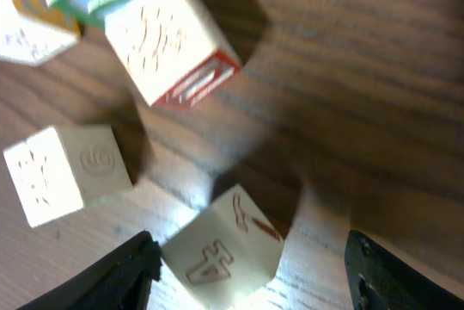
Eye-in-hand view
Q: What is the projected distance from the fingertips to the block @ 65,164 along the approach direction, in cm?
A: 2.1 cm
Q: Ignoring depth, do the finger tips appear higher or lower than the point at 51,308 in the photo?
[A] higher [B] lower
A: [A] higher
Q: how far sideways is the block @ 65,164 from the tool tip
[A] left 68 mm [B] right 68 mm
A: [A] left 68 mm
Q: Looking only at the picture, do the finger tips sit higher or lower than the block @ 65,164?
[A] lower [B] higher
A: [A] lower
